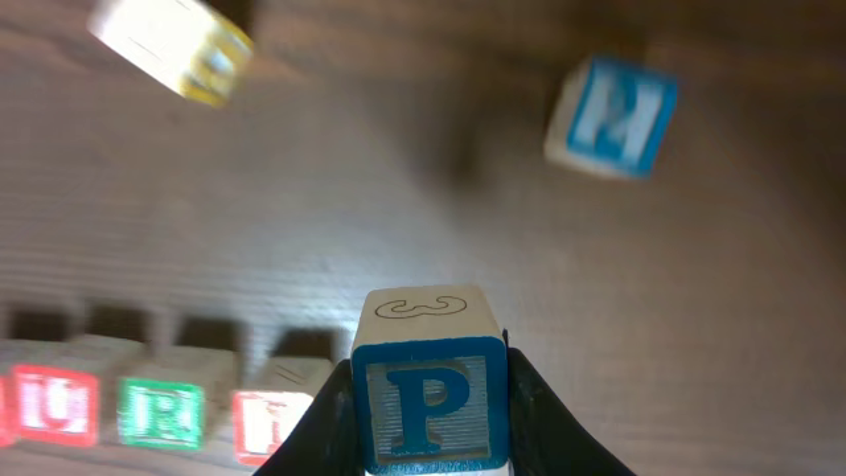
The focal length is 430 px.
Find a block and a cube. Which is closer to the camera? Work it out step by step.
Block: at (430, 368), depth: about 8.1 cm
Cube: at (175, 390), depth: about 15.8 cm
Compare the depths: 8.1 < 15.8
Answer: block
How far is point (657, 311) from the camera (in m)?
0.178
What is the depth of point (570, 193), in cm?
17.2
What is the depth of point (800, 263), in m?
0.173
